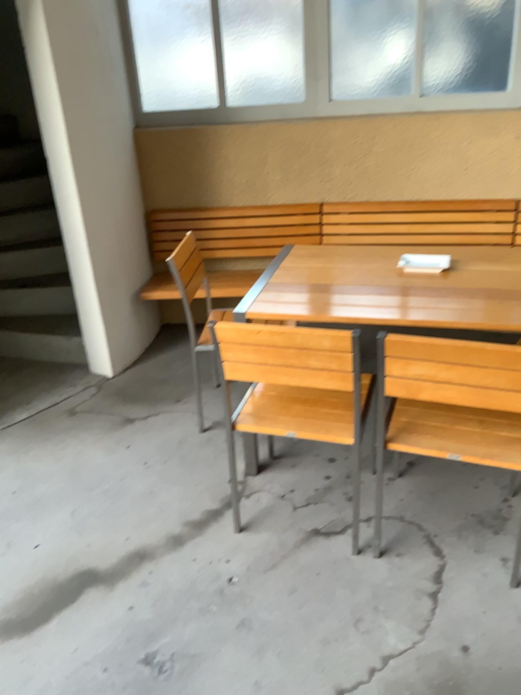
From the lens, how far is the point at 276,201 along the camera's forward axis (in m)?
3.52

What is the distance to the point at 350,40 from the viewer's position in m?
3.30

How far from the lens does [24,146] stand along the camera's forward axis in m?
4.31

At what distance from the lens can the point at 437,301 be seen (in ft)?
7.00

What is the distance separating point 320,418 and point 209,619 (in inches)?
28.2

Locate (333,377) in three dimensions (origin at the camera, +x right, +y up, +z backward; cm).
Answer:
(22, -11, -170)

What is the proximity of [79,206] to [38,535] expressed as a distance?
1.57 meters

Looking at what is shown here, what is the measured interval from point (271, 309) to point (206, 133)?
1731 millimetres

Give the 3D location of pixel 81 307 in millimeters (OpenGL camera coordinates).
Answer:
(-952, 177, -3100)

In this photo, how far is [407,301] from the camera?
2.14 metres

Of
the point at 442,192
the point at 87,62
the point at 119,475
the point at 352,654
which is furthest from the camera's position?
the point at 442,192

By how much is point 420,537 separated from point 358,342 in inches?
33.4

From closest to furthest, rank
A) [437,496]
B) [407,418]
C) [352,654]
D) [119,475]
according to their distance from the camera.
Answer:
[352,654], [407,418], [437,496], [119,475]

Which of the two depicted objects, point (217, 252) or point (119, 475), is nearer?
point (119, 475)

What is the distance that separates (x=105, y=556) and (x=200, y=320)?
110cm

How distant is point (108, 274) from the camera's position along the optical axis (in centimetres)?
318

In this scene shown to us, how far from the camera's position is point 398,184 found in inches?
133

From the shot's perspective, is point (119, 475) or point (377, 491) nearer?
point (377, 491)

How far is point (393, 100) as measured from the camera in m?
3.35

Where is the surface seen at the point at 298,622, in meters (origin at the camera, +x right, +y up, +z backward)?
(0.12, -0.85, -1.75)

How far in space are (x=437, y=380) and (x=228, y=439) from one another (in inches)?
32.4

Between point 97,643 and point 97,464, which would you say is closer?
point 97,643

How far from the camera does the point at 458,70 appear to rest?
323 cm
